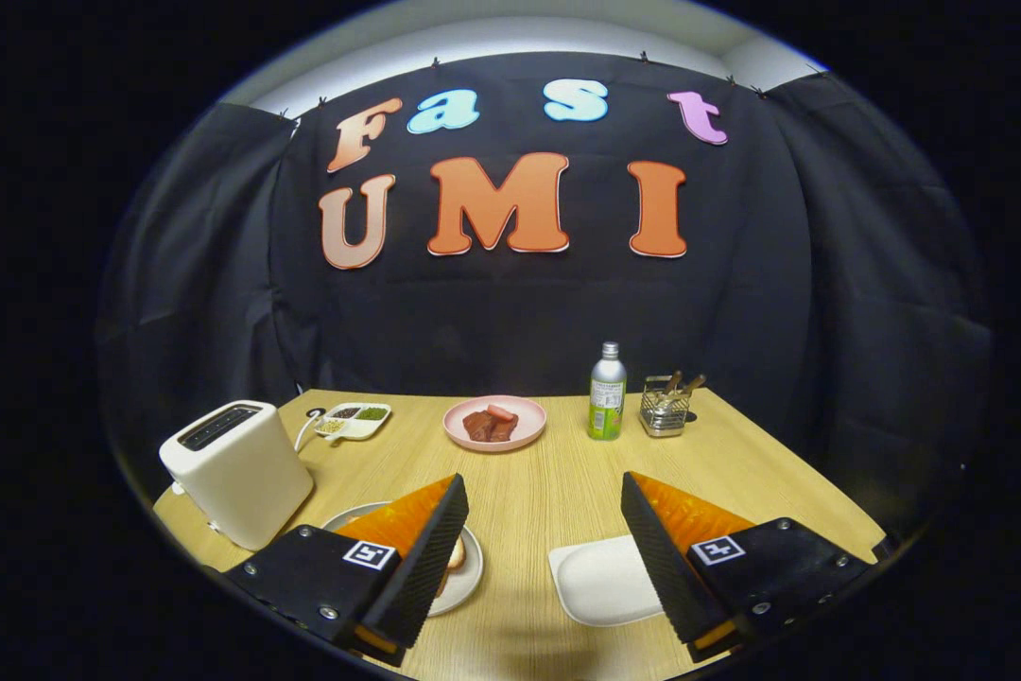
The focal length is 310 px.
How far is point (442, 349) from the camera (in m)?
0.819
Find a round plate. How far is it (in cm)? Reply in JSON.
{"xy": [529, 412], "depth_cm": 62.7}
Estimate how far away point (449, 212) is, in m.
0.710
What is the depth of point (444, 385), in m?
0.848
